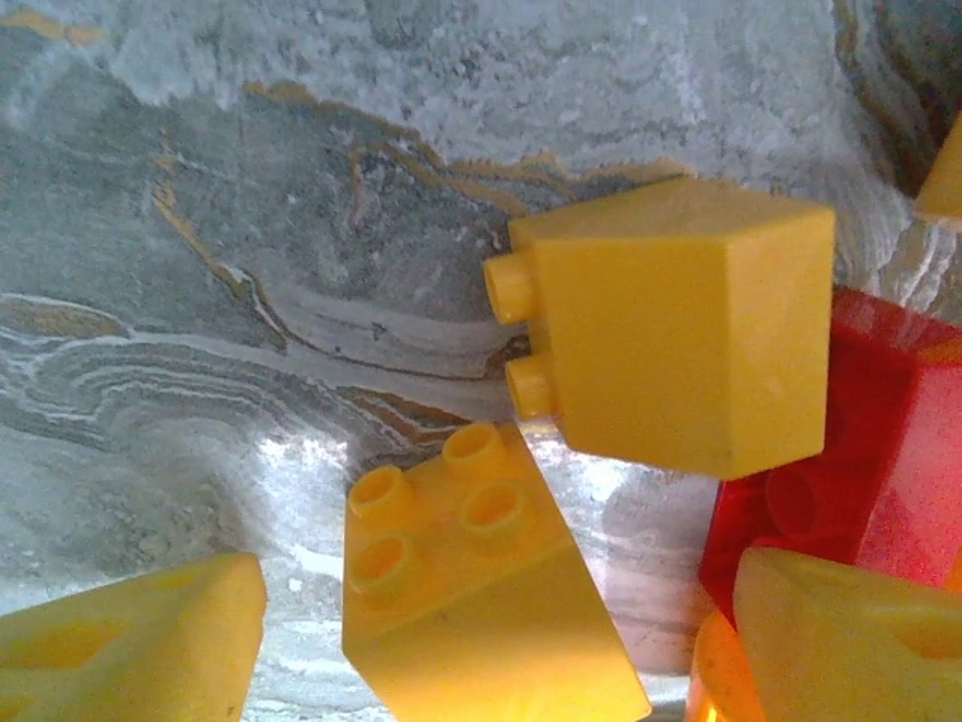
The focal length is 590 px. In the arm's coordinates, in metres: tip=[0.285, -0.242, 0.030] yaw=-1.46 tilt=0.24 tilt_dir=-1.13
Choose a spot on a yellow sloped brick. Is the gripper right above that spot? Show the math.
Yellow sloped brick: at (468, 588)
Spot straight below the gripper: (496, 583)
Gap right in the image ≈ -0.007 m
Gap up in the image ≈ 0.015 m
Image right, in the arm's axes = (cos(yaw), sin(yaw)) = (cos(-1.46), sin(-1.46)) = (0.111, -0.994)
Image up, in the arm's axes = (-sin(yaw), cos(yaw)) = (0.994, 0.111)
Move = gap right × image right + gap up × image up = -0.007 × (0.111, -0.994) + 0.015 × (0.994, 0.111) = (0.014, 0.009) m
Target = tip + move = (0.285, -0.242) + (0.014, 0.009) = (0.299, -0.233) m
Length of the move = √(0.014² + 0.009²) = 0.017 m
Lined up (within 0.02 m)? 0.017 < 0.02, so yes
